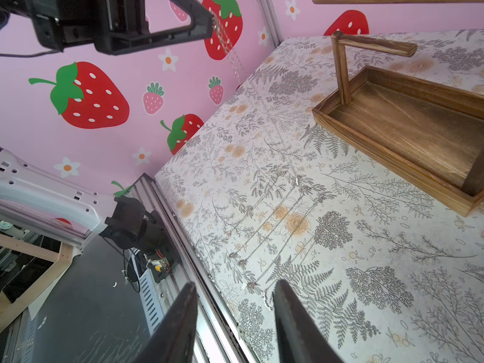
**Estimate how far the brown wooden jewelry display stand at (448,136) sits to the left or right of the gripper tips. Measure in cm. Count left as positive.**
-34.9

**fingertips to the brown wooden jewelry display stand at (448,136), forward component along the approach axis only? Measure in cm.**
26.6

